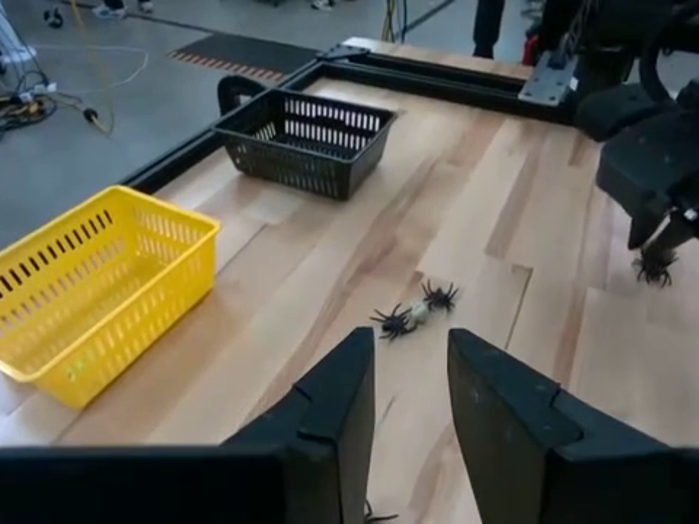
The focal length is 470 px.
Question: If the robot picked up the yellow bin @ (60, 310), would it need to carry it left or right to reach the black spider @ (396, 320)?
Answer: right

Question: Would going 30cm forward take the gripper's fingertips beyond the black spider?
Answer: yes

